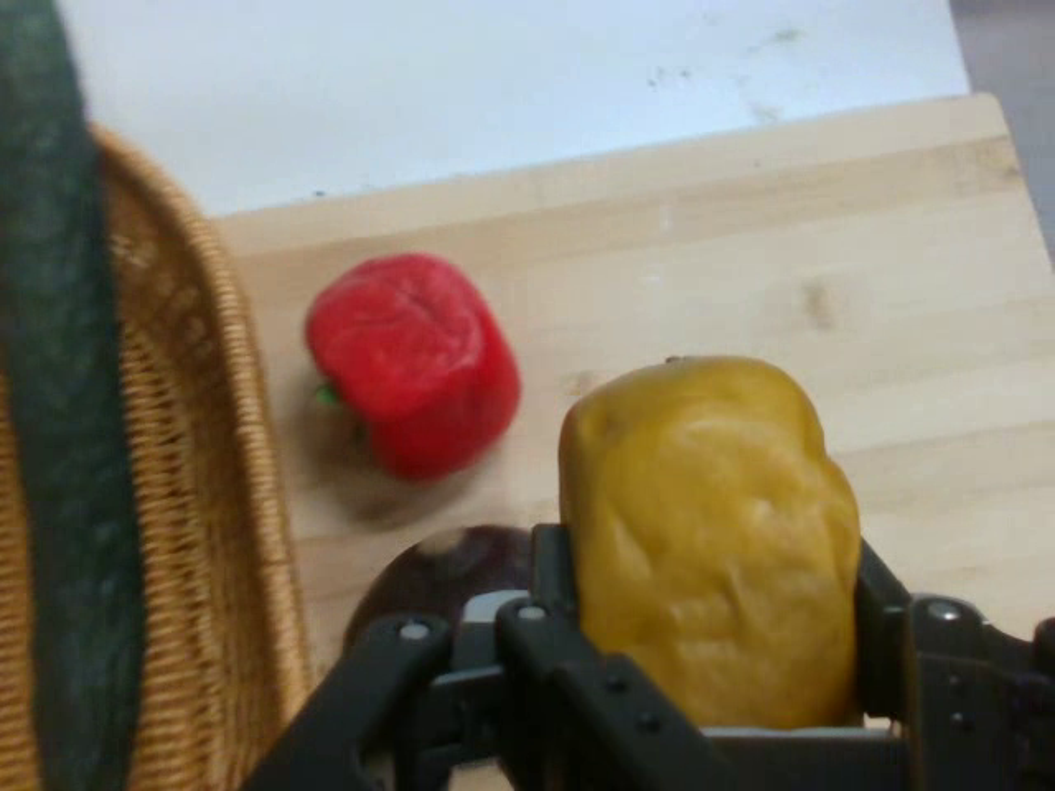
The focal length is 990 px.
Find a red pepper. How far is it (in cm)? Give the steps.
Location: (412, 361)
Opposite edges: (356, 267), (481, 455)
Size in the image = √((481 - 356)² + (455 - 267)²) = 226 px
Real size ≈ 7.8 cm
Depth = focal length × real size / size in the image = 990 × 7.8 / 226 = 34.2 cm
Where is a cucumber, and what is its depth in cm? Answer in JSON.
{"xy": [65, 429], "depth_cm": 31.5}
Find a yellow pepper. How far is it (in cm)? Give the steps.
Location: (712, 536)
Opposite edges: (572, 542), (861, 542)
Size in the image = 861 - 572 = 289 px
Real size ≈ 4.4 cm
Depth = focal length × real size / size in the image = 990 × 4.4 / 289 = 15.1 cm
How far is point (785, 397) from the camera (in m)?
0.169
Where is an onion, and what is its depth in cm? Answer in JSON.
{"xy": [445, 579], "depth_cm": 31.1}
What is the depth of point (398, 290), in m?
0.332
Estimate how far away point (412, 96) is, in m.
0.435
